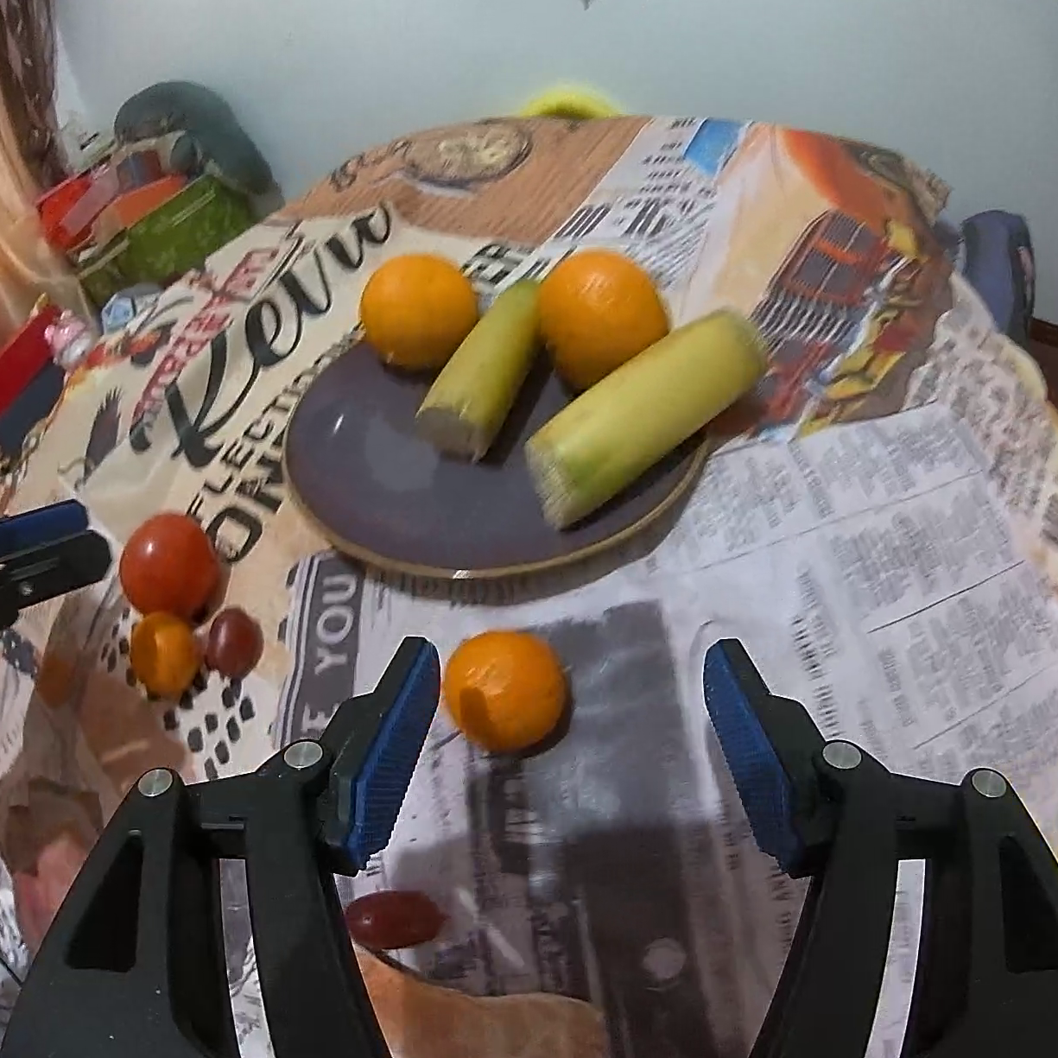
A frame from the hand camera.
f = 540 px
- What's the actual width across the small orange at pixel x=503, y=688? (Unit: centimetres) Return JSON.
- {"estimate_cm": 3.6}
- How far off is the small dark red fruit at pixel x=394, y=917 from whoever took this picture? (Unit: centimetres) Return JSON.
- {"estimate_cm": 11.5}
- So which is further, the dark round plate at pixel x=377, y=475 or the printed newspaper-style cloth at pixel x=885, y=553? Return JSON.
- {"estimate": "dark round plate"}
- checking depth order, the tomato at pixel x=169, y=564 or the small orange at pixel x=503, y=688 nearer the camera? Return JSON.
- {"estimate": "small orange"}
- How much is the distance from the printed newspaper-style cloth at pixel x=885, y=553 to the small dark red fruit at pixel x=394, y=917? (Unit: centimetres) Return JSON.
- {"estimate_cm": 21.0}
